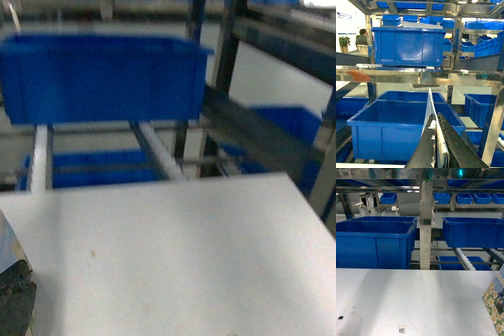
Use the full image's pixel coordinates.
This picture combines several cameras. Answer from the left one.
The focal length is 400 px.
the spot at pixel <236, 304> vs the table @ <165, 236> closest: The spot at pixel <236, 304>
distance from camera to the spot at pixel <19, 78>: 83 cm
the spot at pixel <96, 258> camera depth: 41 cm
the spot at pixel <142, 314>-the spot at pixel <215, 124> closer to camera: The spot at pixel <142, 314>
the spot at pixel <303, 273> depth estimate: 42 cm
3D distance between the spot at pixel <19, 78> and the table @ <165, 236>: 56 cm
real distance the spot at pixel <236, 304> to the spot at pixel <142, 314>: 9 cm
